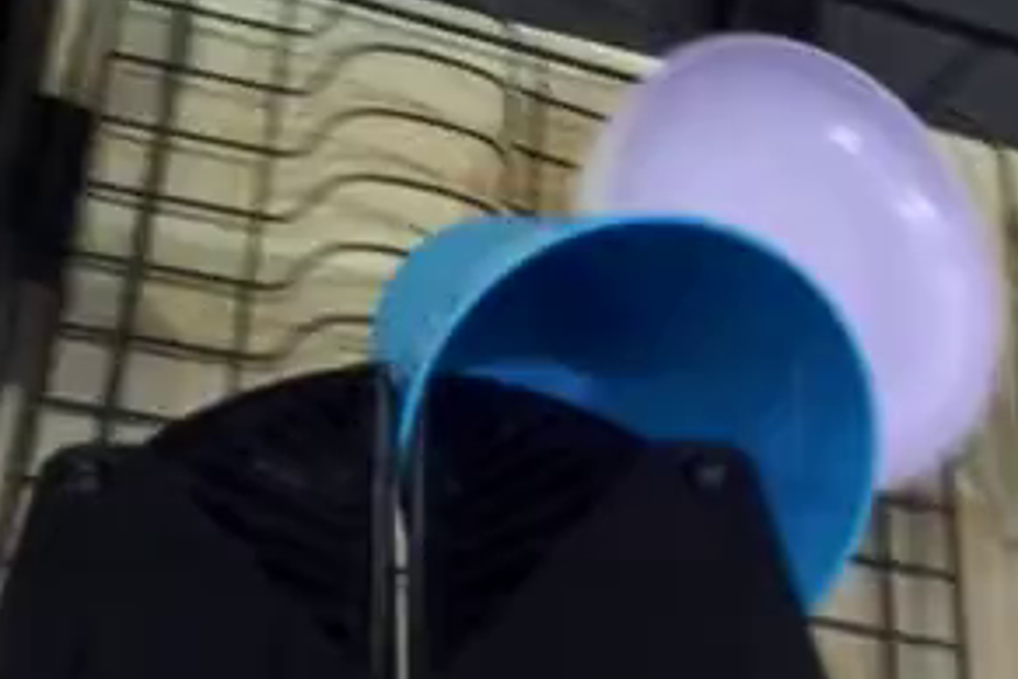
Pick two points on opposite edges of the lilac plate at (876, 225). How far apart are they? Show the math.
True size ≈ 18.0 cm
Opposite edges: (651, 70), (992, 392)
Apparent size = √((992 − 651)² + (392 − 70)²) = 469 px
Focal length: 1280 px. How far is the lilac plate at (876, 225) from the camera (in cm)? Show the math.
Depth = focal length × true size ÷ apparent size = 1280 × 18.0 ÷ 469 = 49.1 cm
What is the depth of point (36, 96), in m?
0.375
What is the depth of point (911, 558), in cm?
53.0
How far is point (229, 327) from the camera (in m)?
0.473
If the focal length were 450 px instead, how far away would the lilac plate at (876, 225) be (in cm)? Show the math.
Depth = focal length × true size ÷ apparent size = 450 × 18.0 ÷ 469 = 17.3 cm
